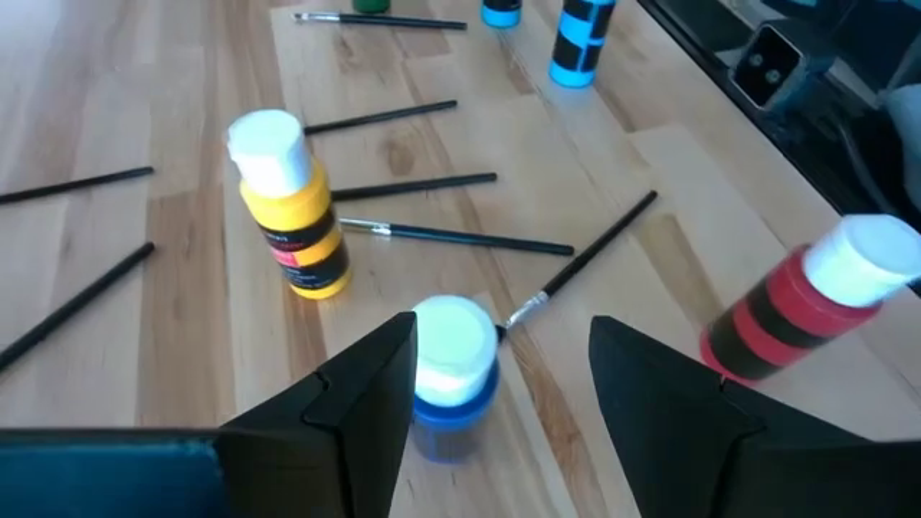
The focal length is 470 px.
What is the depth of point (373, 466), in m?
0.07
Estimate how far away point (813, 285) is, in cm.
16.5
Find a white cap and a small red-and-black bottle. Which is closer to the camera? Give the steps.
White cap: at (452, 376), depth ≈ 12.2 cm
Small red-and-black bottle: at (799, 300), depth ≈ 16.9 cm
Comparison: 12.2 < 16.9
Closer to the camera: white cap
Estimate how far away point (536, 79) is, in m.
0.35
